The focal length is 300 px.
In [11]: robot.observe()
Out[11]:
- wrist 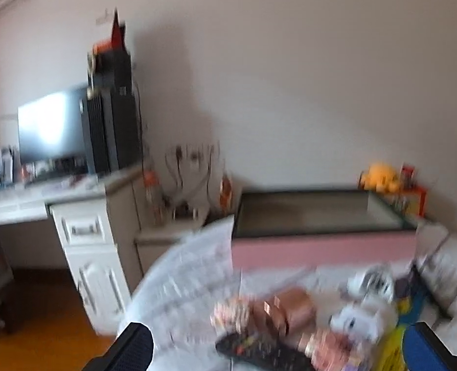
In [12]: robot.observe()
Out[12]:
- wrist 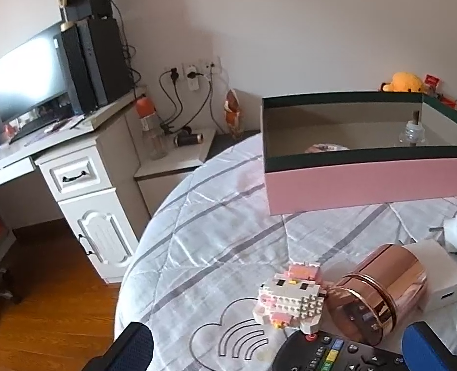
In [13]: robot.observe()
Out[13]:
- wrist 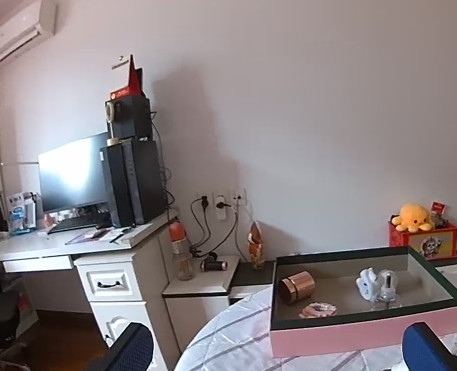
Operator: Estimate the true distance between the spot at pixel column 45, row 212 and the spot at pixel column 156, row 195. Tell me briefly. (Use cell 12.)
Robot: Looks like 44.2in.
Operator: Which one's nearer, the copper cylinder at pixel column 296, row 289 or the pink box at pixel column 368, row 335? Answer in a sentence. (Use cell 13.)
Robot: The pink box is closer to the camera.
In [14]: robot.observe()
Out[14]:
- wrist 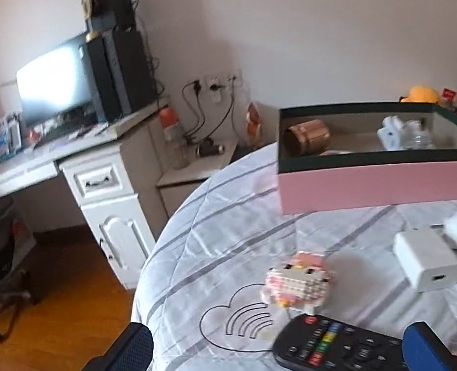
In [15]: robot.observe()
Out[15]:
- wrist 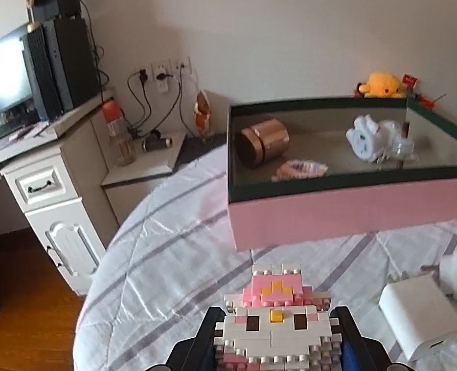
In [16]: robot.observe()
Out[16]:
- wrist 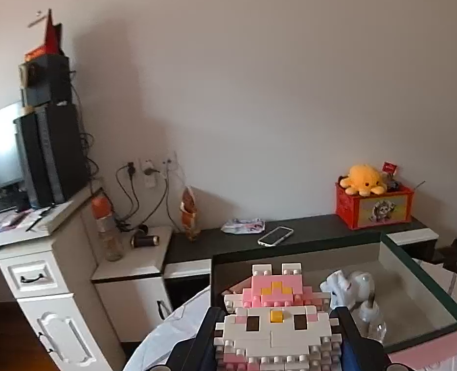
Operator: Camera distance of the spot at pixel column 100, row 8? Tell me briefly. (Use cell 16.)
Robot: Around 44.3in.
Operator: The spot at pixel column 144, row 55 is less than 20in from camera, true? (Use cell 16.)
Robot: Nope
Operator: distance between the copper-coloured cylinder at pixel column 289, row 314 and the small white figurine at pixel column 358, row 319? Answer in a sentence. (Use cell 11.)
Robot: It's about 2.6in.
